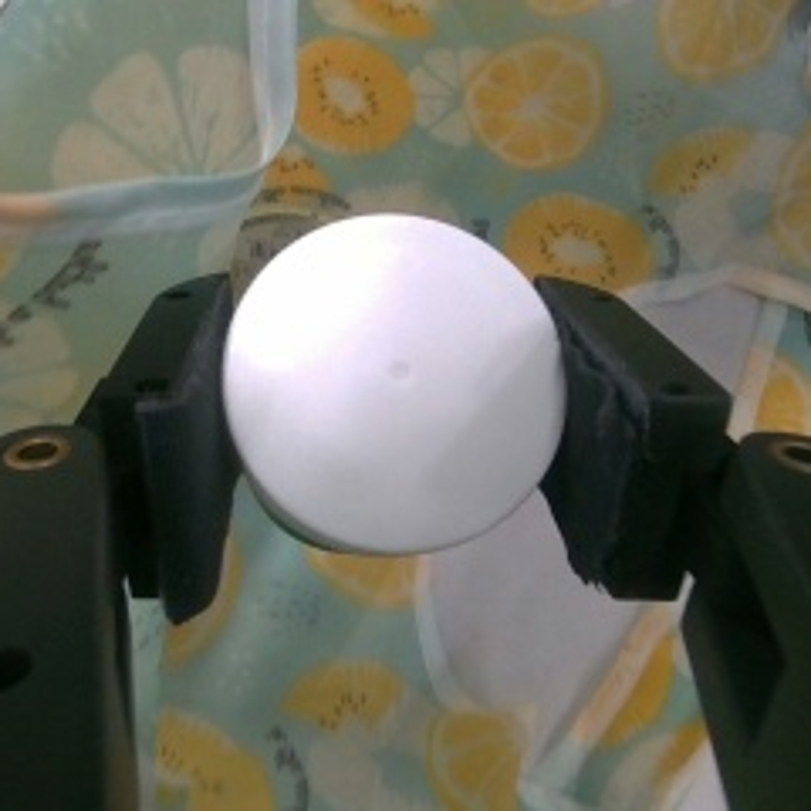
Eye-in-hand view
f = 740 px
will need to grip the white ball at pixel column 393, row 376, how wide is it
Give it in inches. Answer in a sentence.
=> The true width of the white ball at pixel column 393, row 376 is 1.5 inches.
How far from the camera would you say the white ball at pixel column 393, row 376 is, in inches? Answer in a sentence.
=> Relative to the camera, the white ball at pixel column 393, row 376 sits at a depth of 3.0 inches.
